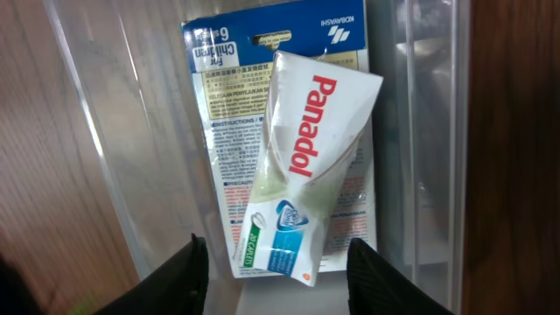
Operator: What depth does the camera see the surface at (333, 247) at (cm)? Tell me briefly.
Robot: Approximately 18.0 cm.
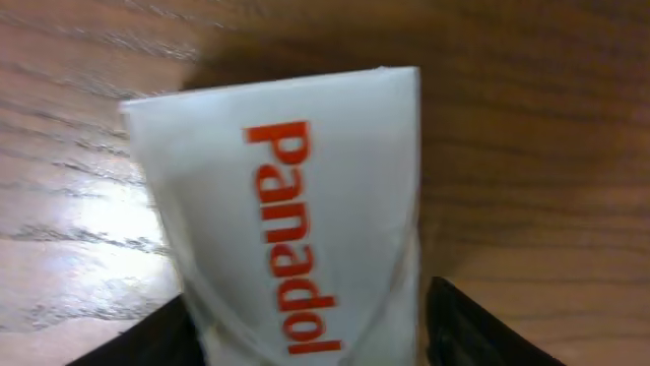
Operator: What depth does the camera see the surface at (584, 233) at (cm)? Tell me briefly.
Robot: Approximately 10.3 cm.
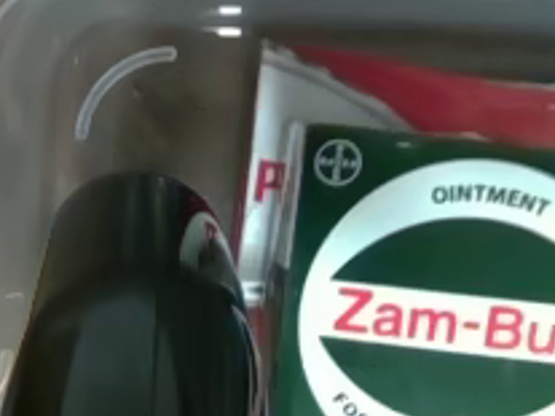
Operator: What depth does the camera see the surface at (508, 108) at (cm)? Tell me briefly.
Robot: Approximately 18.3 cm.
